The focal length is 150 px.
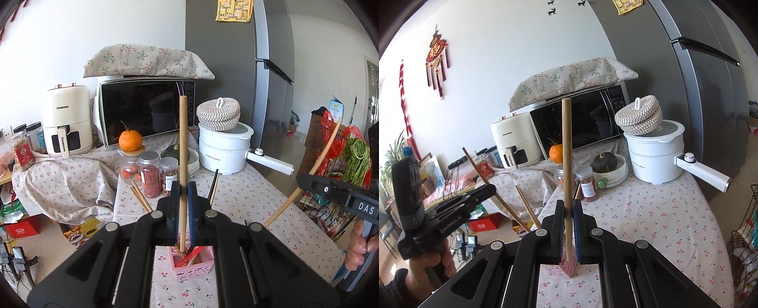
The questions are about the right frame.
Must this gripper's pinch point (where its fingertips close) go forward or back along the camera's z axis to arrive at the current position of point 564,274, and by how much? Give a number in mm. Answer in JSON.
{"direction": "forward", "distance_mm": 137}

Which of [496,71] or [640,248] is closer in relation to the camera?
[640,248]

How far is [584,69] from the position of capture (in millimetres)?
526

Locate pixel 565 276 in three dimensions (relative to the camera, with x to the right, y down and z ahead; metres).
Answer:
(-0.010, 0.264, 0.278)

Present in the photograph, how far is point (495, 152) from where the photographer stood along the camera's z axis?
808mm

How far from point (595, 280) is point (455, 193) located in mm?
1030

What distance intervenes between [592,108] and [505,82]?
66.1 centimetres

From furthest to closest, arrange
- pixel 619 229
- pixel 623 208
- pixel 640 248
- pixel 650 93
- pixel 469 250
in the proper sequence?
pixel 469 250, pixel 650 93, pixel 623 208, pixel 619 229, pixel 640 248

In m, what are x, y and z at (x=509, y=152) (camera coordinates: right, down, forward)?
(-0.293, -0.069, 0.665)

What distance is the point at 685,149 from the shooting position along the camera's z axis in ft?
1.653

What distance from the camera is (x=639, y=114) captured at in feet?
1.218

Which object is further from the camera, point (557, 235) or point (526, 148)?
point (526, 148)

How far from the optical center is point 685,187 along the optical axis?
378 millimetres

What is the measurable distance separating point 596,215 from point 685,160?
0.332 m

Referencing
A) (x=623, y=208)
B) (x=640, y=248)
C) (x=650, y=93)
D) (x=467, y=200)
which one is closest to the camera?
(x=640, y=248)

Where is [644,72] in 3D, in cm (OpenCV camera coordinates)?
(39.1, -49.1, 56.8)

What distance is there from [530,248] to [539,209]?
2.497 feet

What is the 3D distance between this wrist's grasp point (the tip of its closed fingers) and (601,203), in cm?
38.1

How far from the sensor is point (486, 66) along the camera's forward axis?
2.429 ft

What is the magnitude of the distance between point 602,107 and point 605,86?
0.109 metres

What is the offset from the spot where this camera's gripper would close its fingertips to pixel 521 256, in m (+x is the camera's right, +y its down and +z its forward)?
(-0.024, 0.006, -0.071)

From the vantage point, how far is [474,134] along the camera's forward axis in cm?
92.5

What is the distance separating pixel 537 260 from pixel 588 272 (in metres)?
0.300

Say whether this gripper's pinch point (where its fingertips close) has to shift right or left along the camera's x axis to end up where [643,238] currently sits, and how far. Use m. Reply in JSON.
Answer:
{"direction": "right", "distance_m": 0.186}

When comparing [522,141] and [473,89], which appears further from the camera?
[473,89]

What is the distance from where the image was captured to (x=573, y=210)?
113 mm

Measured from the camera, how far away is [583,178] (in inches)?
18.58
